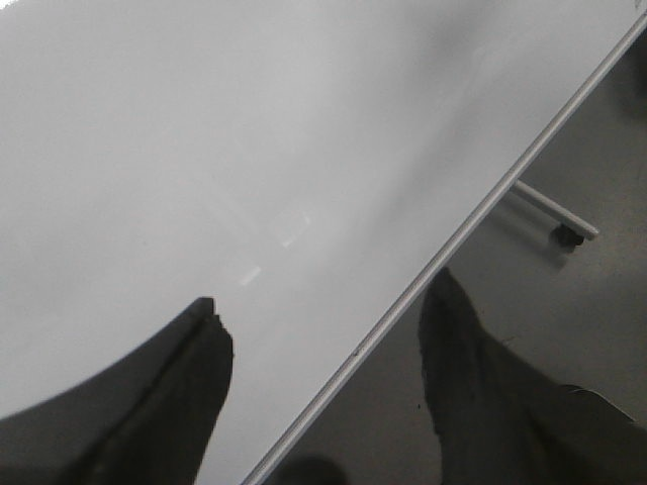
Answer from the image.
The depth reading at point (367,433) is 104 cm.
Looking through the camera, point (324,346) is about 41 cm away.
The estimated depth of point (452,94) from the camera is 42 cm.
